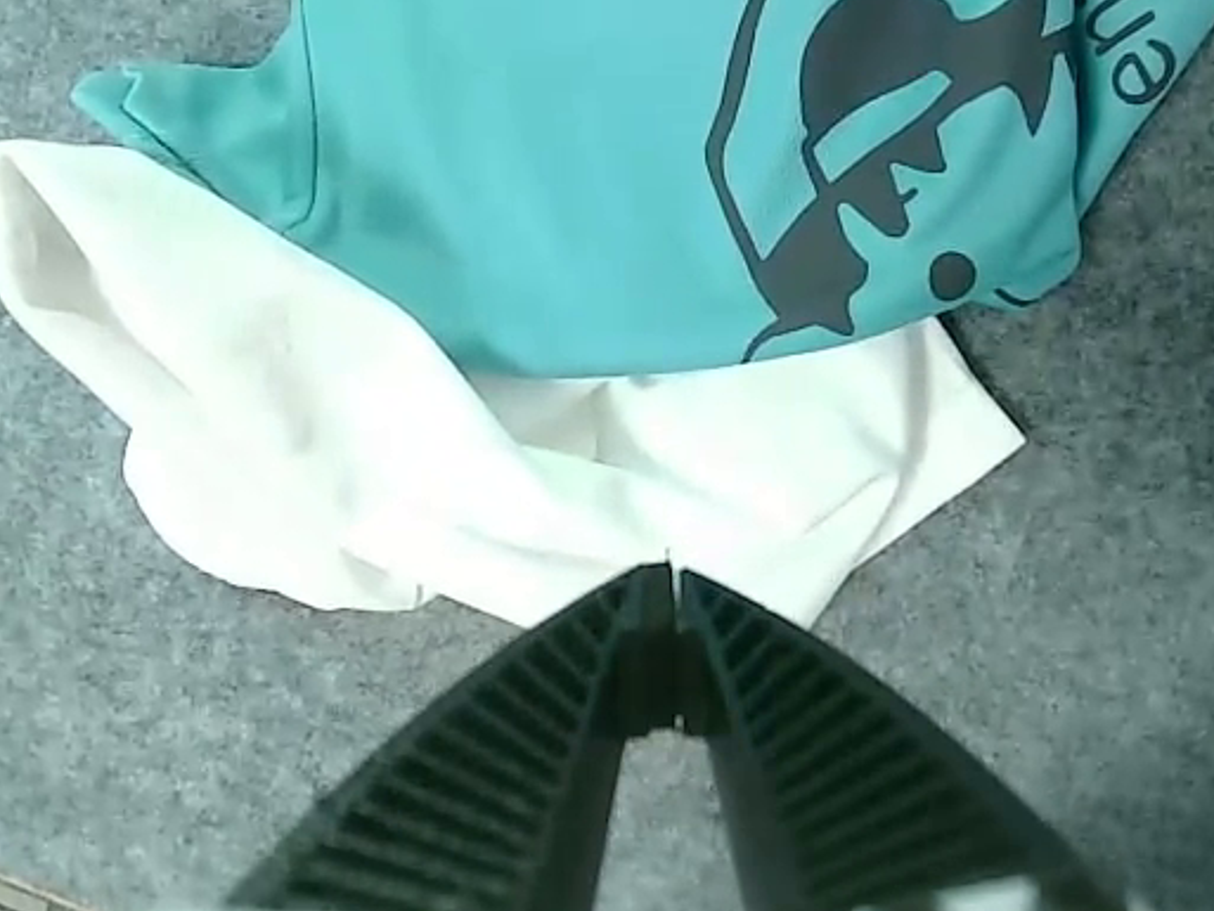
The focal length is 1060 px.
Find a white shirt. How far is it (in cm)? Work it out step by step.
Pixel: (334, 481)
Endpoints: (33, 340), (913, 524)
Size in pixels = √((913 - 33)² + (524 - 340)²) = 899 px
True size ≈ 17.6 cm
Depth = focal length × true size / size in pixels = 1060 × 17.6 / 899 = 20.8 cm
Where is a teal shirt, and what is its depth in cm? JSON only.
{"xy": [692, 105], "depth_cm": 21.3}
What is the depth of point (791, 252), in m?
0.215
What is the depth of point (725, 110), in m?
0.212
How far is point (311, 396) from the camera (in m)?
0.201
